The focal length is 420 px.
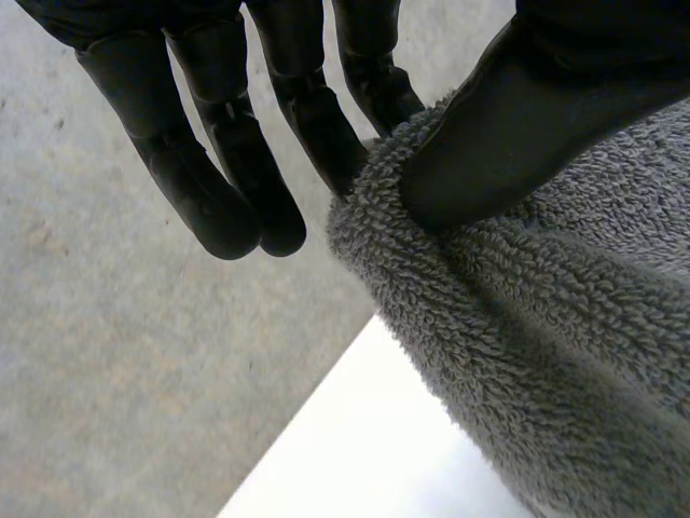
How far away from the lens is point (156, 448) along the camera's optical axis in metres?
0.555

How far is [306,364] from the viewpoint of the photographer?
2.083 feet

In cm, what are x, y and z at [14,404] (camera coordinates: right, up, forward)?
(-39.4, -16.8, 49.9)

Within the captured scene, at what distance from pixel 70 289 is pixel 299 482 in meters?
0.365

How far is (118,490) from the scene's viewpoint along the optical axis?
0.537 meters

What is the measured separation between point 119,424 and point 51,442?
7.4cm

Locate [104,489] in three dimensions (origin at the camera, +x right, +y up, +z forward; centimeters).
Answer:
(-30.7, -28.7, 53.1)

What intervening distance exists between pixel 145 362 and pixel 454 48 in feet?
2.354

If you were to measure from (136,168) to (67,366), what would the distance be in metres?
0.263

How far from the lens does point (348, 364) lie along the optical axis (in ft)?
2.012

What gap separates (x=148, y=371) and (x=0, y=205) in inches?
10.41

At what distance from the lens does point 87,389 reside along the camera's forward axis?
52.7 centimetres

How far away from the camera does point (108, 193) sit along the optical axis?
0.540 metres

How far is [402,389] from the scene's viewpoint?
47.2cm

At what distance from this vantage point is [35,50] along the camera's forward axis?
510 mm

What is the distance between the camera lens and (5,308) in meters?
0.497

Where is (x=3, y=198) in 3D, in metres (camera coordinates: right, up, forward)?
(-0.405, 0.076, 0.496)

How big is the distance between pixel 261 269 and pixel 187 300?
11.0cm
